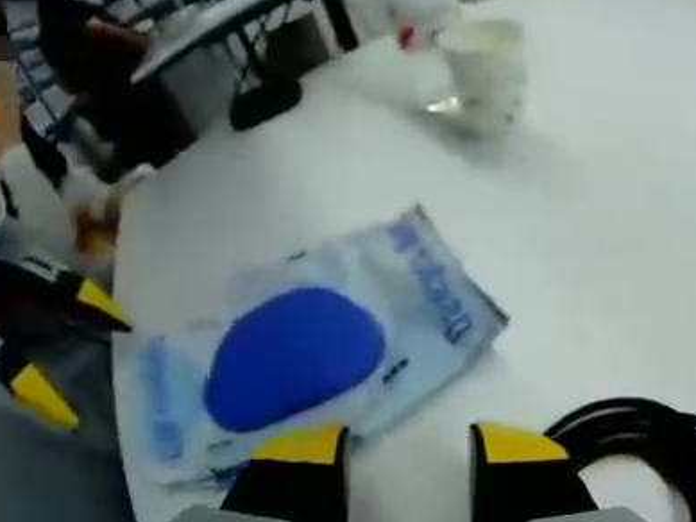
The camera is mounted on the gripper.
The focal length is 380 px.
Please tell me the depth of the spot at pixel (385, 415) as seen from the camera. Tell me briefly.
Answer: 0.157 meters or so.
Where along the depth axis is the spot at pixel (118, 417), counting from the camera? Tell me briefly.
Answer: I'd say 0.225 meters.
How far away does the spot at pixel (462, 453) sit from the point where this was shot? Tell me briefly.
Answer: About 0.141 meters from the camera.
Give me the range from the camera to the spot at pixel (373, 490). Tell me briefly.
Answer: Depth: 0.145 meters.
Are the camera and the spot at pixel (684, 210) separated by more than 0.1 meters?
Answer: Yes.
